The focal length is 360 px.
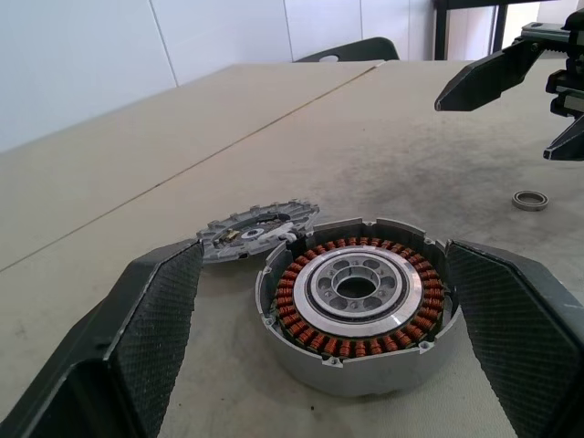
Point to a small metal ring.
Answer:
[530,200]

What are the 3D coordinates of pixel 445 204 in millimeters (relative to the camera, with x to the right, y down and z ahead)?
(105, -11, 247)

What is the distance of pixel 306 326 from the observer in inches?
6.03

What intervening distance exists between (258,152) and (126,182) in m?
0.138

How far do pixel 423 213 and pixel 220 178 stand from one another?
185 millimetres

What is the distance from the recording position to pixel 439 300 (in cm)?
15.1

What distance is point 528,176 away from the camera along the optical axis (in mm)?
261

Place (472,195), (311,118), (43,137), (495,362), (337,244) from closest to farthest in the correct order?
1. (495,362)
2. (337,244)
3. (472,195)
4. (311,118)
5. (43,137)

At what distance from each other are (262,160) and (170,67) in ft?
1.602

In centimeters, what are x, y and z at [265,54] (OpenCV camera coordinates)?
(-6.8, -40.6, 87.1)

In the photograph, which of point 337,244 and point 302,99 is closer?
point 337,244

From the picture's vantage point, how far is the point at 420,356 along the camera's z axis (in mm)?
128

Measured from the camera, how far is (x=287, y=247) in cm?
19.1

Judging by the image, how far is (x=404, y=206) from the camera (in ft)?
0.830

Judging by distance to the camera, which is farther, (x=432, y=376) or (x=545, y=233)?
(x=545, y=233)

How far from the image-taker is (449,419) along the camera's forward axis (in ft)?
0.429

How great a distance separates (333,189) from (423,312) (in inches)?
6.13

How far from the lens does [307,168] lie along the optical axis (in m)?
0.324
